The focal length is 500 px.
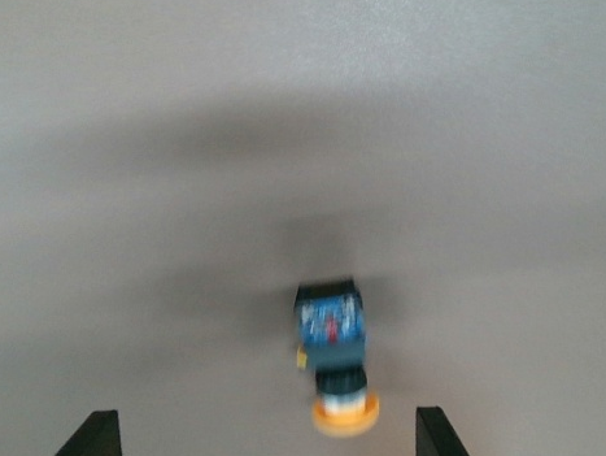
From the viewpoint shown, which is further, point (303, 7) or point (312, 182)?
point (312, 182)

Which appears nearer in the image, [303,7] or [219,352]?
[303,7]

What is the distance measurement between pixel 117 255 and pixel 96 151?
0.059m

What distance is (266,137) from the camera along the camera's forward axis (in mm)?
265

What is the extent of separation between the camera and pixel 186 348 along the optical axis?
0.988 feet

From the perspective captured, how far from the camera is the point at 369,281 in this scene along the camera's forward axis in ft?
0.936

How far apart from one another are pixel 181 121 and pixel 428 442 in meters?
0.199

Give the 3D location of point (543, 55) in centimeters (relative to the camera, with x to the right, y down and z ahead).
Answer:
(11.9, -8.6, 24.9)

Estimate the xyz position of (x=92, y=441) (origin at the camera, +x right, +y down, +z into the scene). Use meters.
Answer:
(-0.055, 0.055, 0.129)

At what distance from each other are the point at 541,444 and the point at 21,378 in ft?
1.080

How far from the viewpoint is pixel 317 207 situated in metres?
0.275

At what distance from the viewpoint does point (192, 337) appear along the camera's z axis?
29.9 cm

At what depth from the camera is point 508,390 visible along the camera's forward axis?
30.1 cm

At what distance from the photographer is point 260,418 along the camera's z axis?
1.026 ft

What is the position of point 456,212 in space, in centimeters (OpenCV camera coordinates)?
(8.3, -0.8, 27.3)

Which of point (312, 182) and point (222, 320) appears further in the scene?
point (222, 320)

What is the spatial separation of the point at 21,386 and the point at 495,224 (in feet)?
0.994

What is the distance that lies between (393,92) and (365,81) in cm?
1.6

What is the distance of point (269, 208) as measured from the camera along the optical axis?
27.6 cm

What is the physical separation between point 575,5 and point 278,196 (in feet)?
0.570

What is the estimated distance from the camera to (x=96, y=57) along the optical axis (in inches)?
10.12
